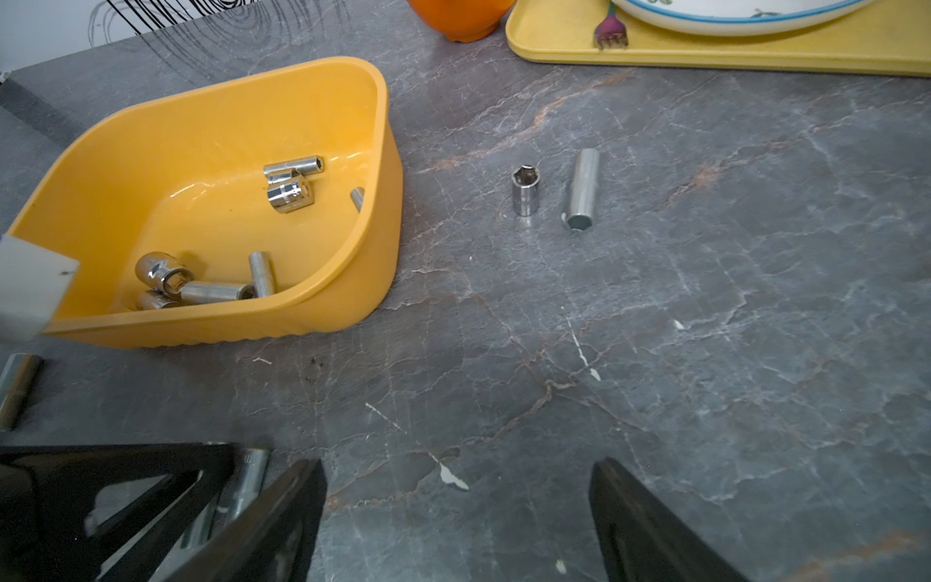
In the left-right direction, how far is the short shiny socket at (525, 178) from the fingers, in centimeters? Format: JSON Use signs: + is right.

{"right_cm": 4}

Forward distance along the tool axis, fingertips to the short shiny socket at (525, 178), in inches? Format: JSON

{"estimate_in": 6}

